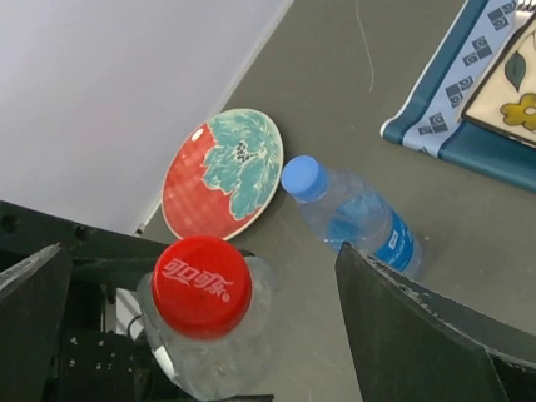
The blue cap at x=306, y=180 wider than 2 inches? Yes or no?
No.

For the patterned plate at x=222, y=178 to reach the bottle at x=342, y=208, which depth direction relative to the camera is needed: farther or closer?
Closer.

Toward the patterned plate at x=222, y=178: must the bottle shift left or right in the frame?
Left.

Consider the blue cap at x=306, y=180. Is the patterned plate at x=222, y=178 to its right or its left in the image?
Left.

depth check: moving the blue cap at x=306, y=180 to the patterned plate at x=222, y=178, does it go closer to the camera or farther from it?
Farther.

